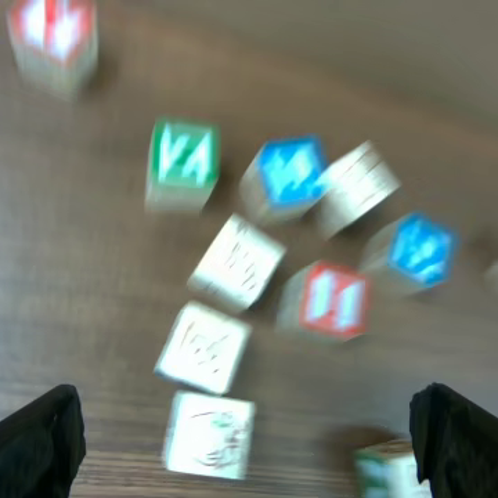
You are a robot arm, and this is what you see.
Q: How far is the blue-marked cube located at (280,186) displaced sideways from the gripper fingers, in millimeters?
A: right: 12mm
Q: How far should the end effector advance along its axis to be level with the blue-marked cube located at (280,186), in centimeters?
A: 14.2cm
